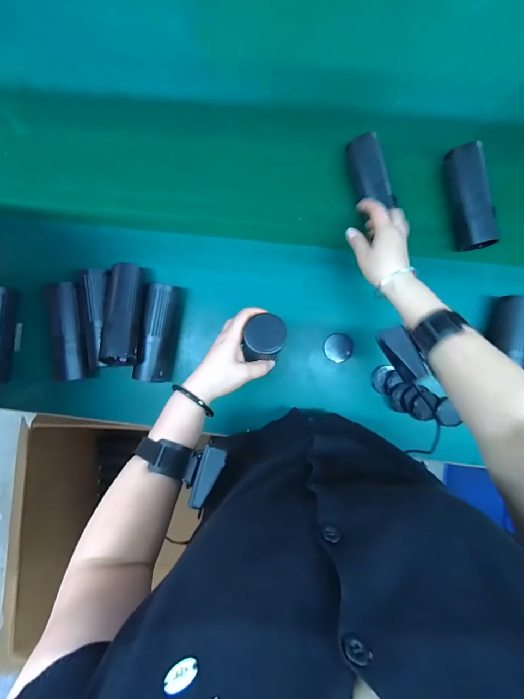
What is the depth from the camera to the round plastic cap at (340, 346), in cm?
56.8
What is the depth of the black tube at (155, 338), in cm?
55.4
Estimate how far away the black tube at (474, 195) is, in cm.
53.3
